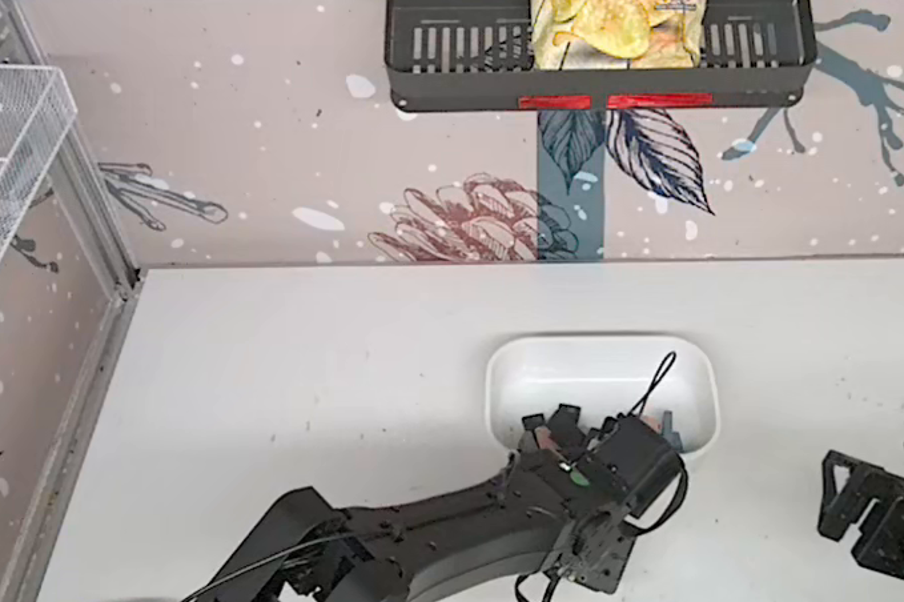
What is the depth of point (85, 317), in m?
1.227
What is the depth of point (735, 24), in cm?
95.7
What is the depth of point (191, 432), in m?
1.074
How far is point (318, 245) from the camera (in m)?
1.257
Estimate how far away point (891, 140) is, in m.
1.176
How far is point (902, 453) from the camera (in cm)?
61.4
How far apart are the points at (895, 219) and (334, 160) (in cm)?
71.0
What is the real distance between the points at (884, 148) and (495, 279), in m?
0.510
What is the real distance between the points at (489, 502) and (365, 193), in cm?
67.5
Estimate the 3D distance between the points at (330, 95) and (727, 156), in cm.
47.7
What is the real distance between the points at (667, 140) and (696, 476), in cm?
41.3
